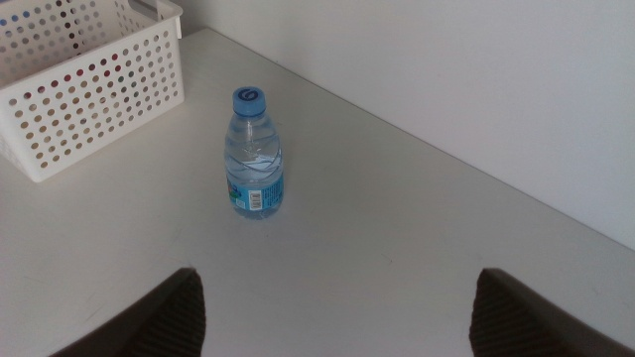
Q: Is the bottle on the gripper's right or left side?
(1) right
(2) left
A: 2
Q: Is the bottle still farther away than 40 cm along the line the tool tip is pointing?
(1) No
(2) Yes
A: 1
